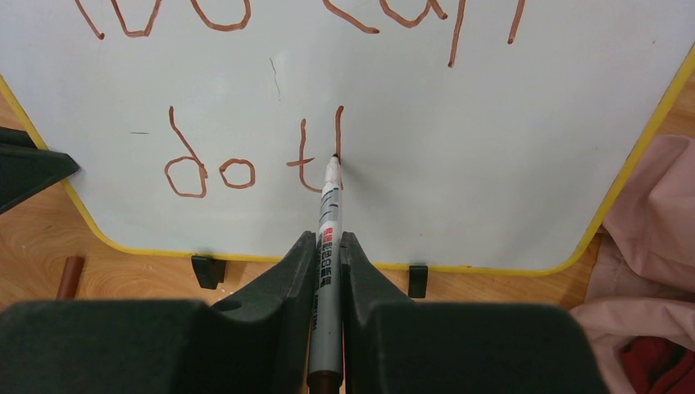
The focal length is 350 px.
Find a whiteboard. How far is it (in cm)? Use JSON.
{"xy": [488, 141], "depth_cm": 18.8}
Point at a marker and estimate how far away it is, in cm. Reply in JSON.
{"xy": [324, 379], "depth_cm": 8.3}
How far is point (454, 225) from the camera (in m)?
0.227
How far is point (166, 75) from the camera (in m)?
0.181
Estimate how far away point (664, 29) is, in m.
0.148
